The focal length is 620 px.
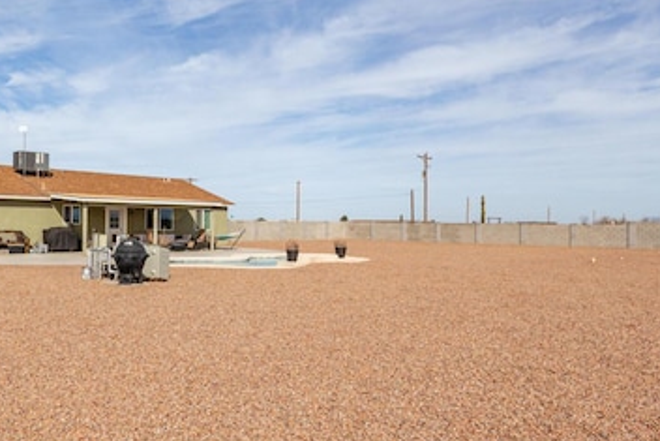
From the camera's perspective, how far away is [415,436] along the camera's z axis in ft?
17.7

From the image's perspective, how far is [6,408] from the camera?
5542mm

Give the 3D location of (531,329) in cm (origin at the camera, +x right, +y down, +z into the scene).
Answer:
(319, 177, 1060)

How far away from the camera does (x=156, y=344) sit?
853cm

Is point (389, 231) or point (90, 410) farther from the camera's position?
point (389, 231)

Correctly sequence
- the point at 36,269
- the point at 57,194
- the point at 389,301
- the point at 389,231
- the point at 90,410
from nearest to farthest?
the point at 90,410, the point at 389,301, the point at 36,269, the point at 57,194, the point at 389,231

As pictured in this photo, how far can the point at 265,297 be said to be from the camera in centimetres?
1367

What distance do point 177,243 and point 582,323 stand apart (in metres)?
20.0

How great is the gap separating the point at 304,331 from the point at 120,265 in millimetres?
7355

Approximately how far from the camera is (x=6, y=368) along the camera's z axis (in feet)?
22.7

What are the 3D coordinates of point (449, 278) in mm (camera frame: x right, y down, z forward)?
(3394, 1721, 18889)

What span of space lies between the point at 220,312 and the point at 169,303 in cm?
163

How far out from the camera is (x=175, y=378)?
6.84 meters

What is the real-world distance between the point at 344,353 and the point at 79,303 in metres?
6.41

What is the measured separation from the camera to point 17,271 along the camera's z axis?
1767cm

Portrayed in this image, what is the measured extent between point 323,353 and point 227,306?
423 centimetres

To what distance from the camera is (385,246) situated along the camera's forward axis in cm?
4093

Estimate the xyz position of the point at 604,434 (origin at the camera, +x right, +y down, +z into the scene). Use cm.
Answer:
(230, 183, 568)

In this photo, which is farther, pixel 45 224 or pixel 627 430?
pixel 45 224

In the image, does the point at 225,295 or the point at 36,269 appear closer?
the point at 225,295

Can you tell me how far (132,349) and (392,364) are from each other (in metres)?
3.44

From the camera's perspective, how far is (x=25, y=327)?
367 inches

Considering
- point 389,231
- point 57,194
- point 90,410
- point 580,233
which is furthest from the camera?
point 389,231
